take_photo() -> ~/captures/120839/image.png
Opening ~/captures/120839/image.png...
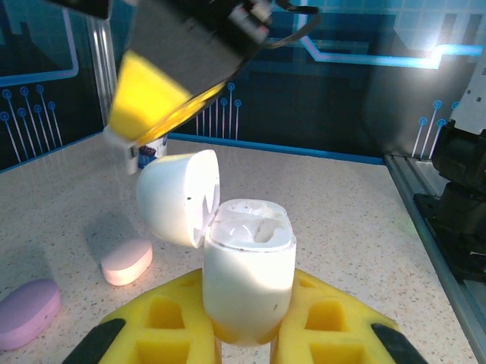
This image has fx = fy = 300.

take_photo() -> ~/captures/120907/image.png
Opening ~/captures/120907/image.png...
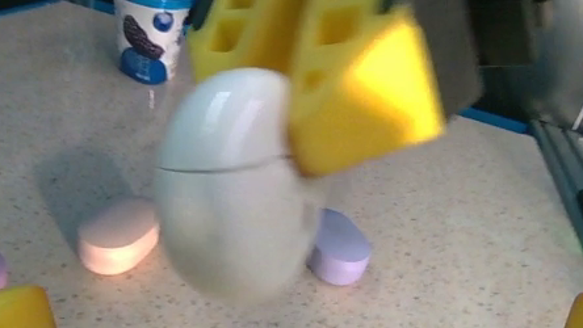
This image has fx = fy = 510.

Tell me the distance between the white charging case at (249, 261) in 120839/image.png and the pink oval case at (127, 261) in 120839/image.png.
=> Close to 28.2 cm.
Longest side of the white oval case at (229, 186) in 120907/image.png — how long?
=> 4.4 cm end to end.
